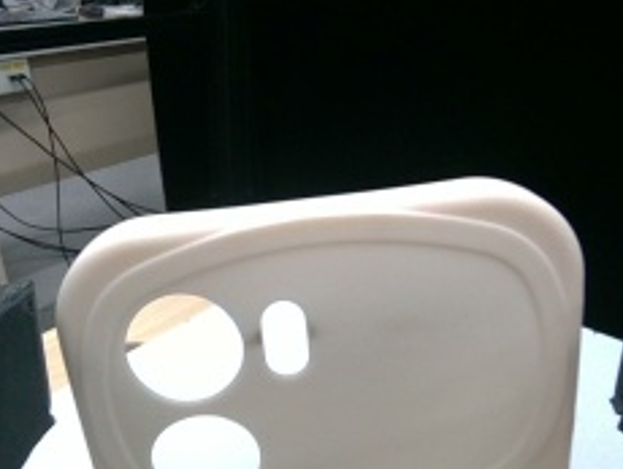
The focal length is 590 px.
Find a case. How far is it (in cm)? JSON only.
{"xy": [326, 380], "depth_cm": 8.2}
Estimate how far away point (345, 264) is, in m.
0.078
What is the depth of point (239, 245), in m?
0.077
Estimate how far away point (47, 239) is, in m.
2.015
